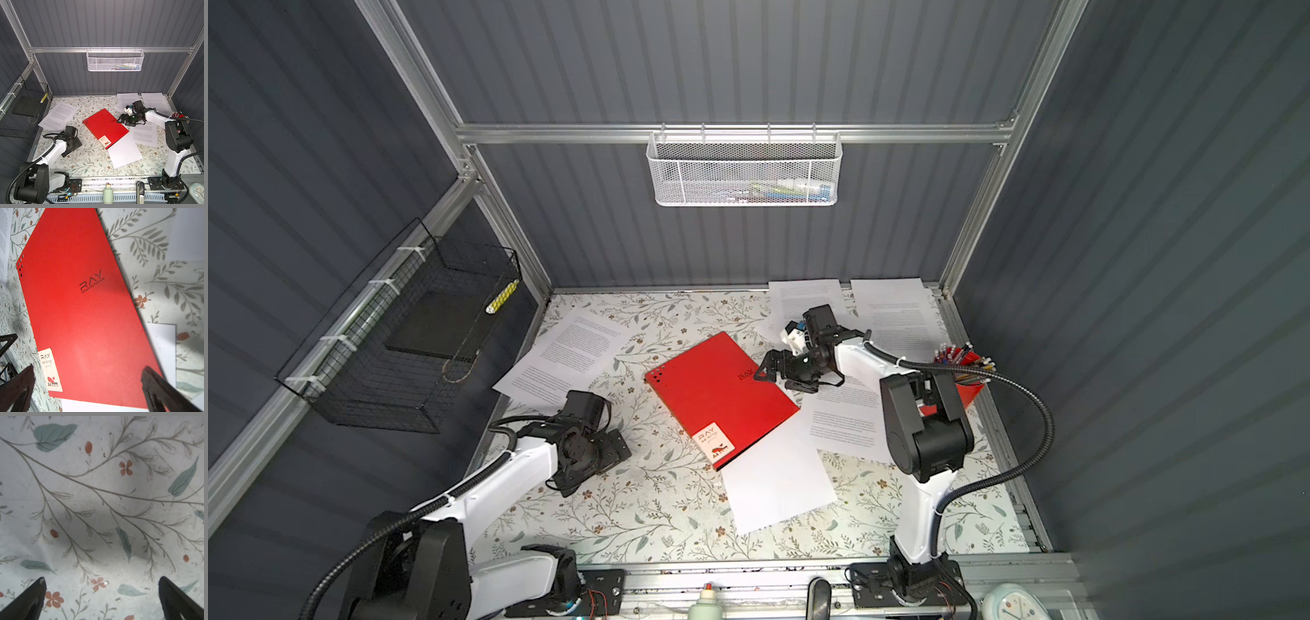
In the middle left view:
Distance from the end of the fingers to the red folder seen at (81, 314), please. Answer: 9.6 centimetres
